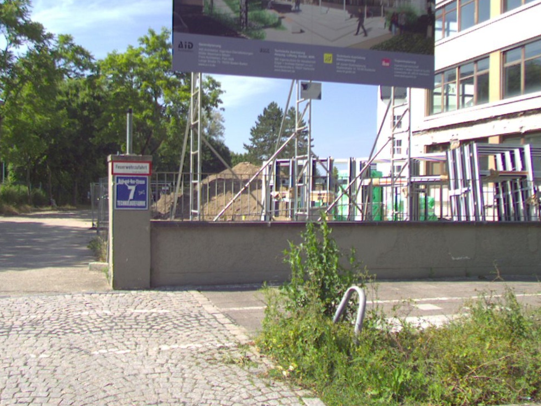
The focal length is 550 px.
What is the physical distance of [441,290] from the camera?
344 inches

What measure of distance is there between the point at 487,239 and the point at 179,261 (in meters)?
5.59

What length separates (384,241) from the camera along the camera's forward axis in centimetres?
968

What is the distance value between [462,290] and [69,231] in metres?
17.5

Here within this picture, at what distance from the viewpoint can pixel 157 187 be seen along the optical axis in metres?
8.40

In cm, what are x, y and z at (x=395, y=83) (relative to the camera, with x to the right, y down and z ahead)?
(239, -226, 1112)

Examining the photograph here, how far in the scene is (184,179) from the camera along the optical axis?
8.71 meters

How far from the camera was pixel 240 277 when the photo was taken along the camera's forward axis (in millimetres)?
8761

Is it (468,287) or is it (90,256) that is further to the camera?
(90,256)

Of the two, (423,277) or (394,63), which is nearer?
(423,277)

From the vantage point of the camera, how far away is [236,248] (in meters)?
8.74

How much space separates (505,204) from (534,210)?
2.71 ft

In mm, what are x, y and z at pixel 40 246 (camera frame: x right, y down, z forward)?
(-6501, 1207, 14939)

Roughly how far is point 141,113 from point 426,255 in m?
25.5

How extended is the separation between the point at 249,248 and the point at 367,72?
152 inches

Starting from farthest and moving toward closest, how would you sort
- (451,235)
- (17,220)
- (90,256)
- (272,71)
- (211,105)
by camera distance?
(211,105) → (17,220) → (90,256) → (451,235) → (272,71)

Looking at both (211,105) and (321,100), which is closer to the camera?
(321,100)

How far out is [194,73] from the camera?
946 cm

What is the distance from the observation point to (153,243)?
824 cm

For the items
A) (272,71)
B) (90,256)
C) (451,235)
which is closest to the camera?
(272,71)

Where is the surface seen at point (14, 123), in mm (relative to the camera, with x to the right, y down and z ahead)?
(-15356, -4641, 31365)

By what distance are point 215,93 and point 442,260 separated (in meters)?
26.9

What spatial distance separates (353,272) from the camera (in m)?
5.67
